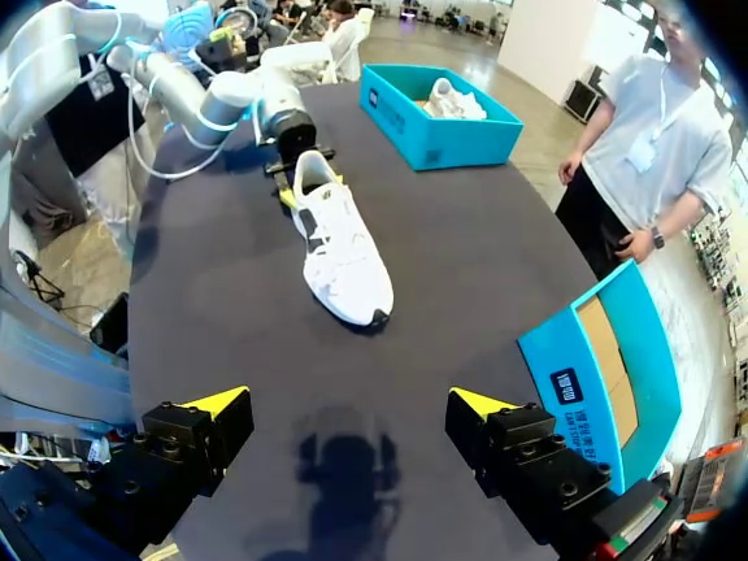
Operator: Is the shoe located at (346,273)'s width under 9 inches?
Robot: Yes.
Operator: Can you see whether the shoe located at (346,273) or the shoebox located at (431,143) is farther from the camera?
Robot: shoebox
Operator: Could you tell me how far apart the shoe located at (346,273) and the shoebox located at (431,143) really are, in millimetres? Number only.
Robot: 359
